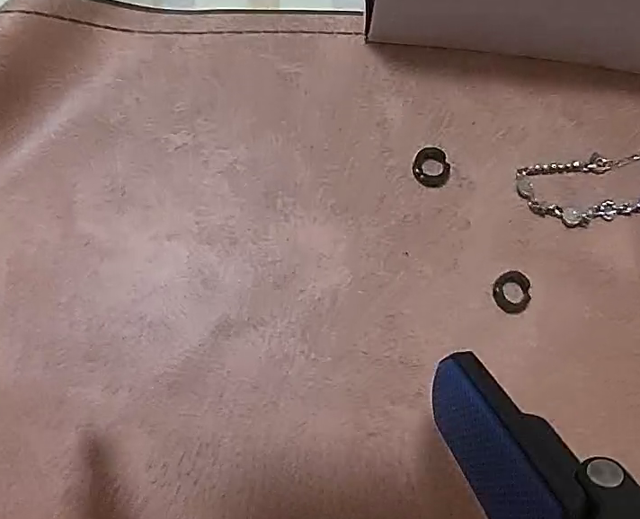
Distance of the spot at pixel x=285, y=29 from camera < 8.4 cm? No
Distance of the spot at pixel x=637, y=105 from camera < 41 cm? Yes
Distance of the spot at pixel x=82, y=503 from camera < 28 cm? Yes
